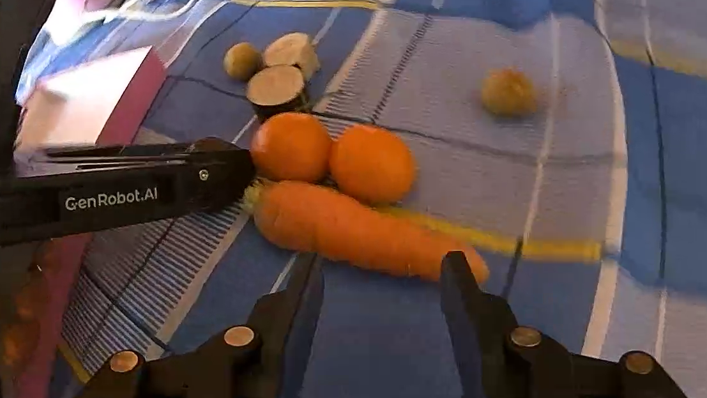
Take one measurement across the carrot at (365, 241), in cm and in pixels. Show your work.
Real size ≈ 2.4 cm
Endpoints: (359, 267), (373, 209)
Size in pixels = sqrt((373 - 359)^2 + (267 - 209)^2) = 60 px
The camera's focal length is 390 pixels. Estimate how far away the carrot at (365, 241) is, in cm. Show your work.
Distance = focal length * real size / size in pixels = 390 * 2.4 / 60 = 15.6 cm
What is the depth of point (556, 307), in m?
0.13
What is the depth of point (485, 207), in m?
0.17
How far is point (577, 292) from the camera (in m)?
0.13
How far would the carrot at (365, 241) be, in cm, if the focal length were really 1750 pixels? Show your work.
Distance = focal length * real size / size in pixels = 1750 * 2.4 / 60 = 70.0 cm
